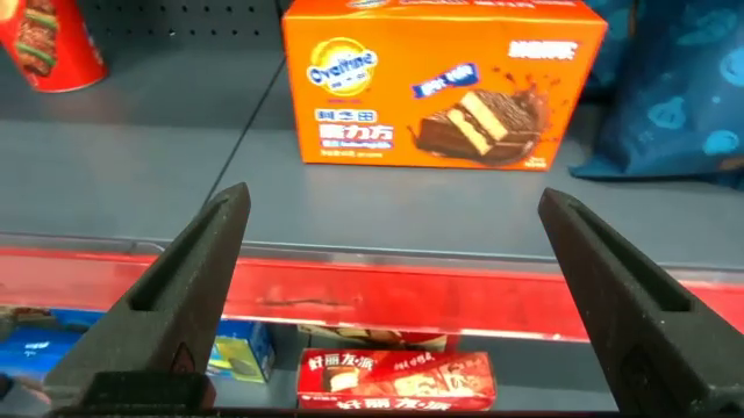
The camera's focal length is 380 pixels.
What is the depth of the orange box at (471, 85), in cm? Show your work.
True size ≈ 17.8 cm
Opposite edges: (291, 85), (582, 85)
Size in the image = 582 - 291 = 291 px
Depth = focal length · true size / size in the image = 380 · 17.8 / 291 = 23.2 cm
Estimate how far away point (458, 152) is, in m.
0.266
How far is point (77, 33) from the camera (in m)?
0.346
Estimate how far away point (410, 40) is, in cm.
21.7
